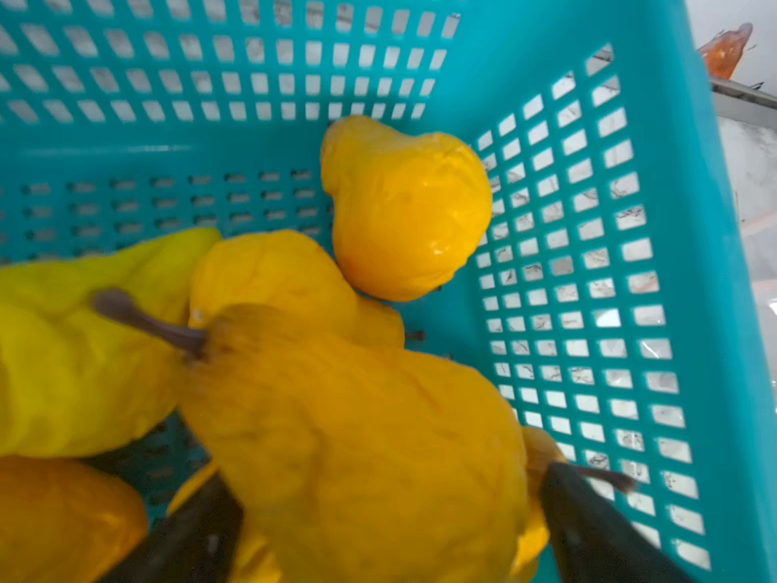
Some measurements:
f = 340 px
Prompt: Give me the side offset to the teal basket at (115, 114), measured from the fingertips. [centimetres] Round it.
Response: 11 centimetres to the left

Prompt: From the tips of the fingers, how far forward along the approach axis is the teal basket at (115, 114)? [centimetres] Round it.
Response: 9 centimetres

